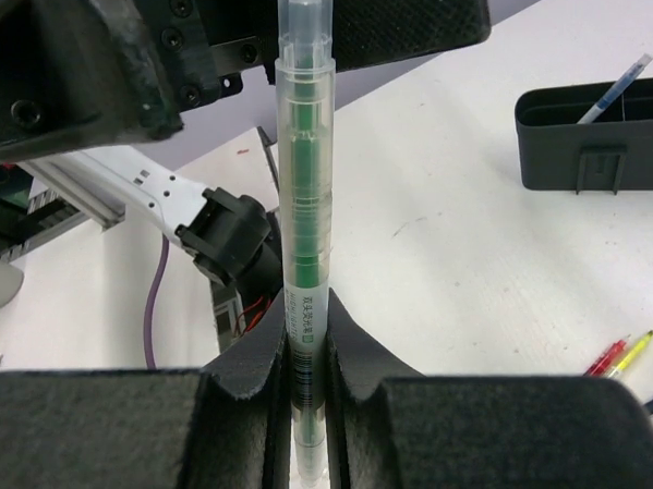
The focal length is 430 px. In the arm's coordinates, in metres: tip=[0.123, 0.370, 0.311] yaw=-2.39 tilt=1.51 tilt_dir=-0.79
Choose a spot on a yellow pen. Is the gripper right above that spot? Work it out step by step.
Yellow pen: pixel (623, 366)
Where the gripper would land: (308, 285)
Offset right in the picture: about 0.150 m
Offset up in the picture: about 0.043 m, after correcting for the viewing angle (in raw pixels, the point is below the landing spot)
Picture right, in the arm's axes = (cos(yaw), sin(yaw)) = (cos(-2.39), sin(-2.39)) = (-0.731, -0.683)
Picture up, in the arm's axes = (-sin(yaw), cos(yaw)) = (0.683, -0.731)
Move = offset right * picture right + offset up * picture up = 0.150 * (-0.731, -0.683) + 0.043 * (0.683, -0.731) = (-0.080, -0.134) m
New position = tip + move = (0.123, 0.370) + (-0.080, -0.134) = (0.043, 0.236) m
Distance to move = sqrt((-0.080)^2 + (-0.134)^2) = 0.156 m
Lined up (within 0.02 m)? 0.156 >= 0.02, so no
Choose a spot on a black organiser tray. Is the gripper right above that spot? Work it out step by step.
Black organiser tray: pixel (605, 154)
Where the gripper would land: (308, 285)
Offset right in the picture: about 0.192 m
Offset up in the picture: about 0.212 m
Picture right, in the arm's axes = (cos(yaw), sin(yaw)) = (cos(-2.39), sin(-2.39)) = (-0.731, -0.683)
Picture up, in the arm's axes = (-sin(yaw), cos(yaw)) = (0.683, -0.731)
Move = offset right * picture right + offset up * picture up = 0.192 * (-0.731, -0.683) + 0.212 * (0.683, -0.731) = (0.004, -0.286) m
New position = tip + move = (0.123, 0.370) + (0.004, -0.286) = (0.127, 0.084) m
Distance to move = sqrt(0.004^2 + (-0.286)^2) = 0.286 m
Lined up (within 0.02 m)? 0.286 >= 0.02, so no
